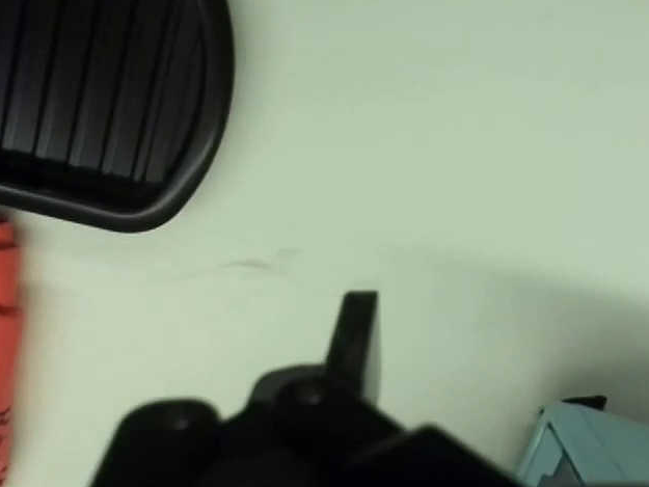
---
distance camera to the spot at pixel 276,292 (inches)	18
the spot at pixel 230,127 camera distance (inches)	17
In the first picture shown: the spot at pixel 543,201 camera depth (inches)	18
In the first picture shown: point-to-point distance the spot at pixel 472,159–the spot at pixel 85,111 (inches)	9
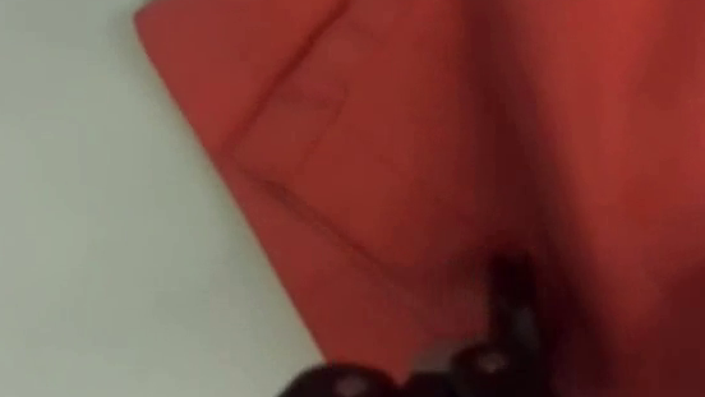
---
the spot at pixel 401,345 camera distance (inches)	7
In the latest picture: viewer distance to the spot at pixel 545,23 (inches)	6
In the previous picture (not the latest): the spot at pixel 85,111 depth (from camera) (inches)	17
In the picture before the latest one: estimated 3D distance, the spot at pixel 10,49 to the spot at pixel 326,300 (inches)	9
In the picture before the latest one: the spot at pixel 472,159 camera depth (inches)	17
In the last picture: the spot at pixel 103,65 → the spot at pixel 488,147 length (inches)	3
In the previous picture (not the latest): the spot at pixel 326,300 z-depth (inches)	18
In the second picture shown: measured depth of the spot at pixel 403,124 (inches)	7
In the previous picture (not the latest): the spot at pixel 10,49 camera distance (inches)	17
